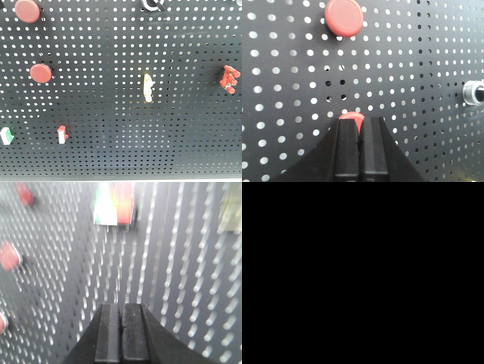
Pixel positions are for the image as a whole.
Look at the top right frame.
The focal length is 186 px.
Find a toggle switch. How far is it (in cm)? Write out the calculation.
Pixel: (473, 92)
Edges: (473, 80), (473, 104)
Span in pixels = 104 - 80 = 24 px
Real span ≈ 3.4 cm
Depth = focal length × real span / span in pixels = 186 × 3.4 / 24 = 26.3 cm
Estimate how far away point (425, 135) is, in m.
0.246
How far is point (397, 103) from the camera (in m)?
0.223
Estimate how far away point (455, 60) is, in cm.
26.5
